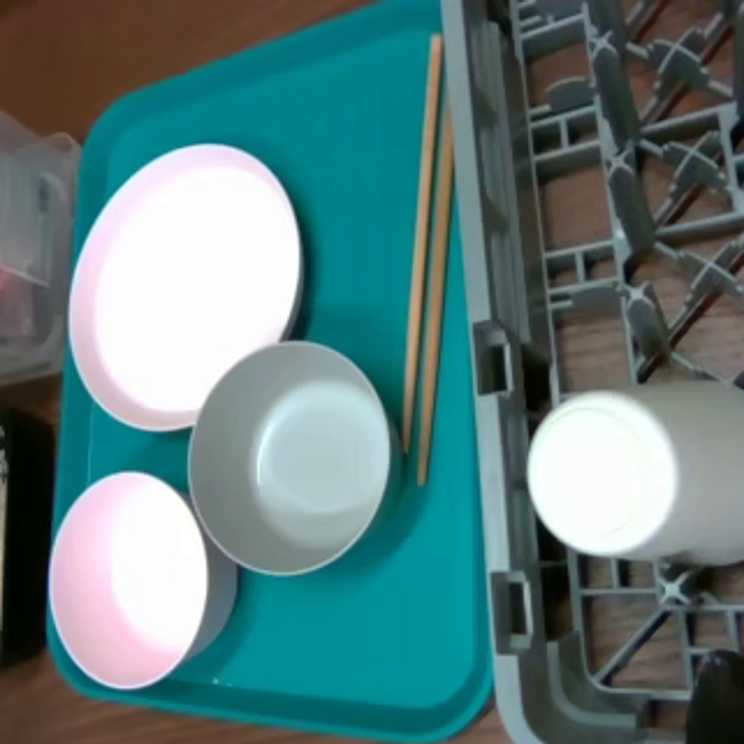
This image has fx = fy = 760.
(1) Which side of the fingers is the bowl near [295, 462] on, and how far over?
Solution: Left 20 mm
(2) What is the lateral distance, with direction, from the gripper tips to the chopstick near [429, 126]?
Solution: Right 55 mm
(3) In the approach direction, what's the distance between the fingertips and the chopstick near [429, 126]?
Solution: 378 mm
(4) Along the gripper's forward direction, how far do the fingertips have left to the bowl near [295, 462]?
Solution: 309 mm
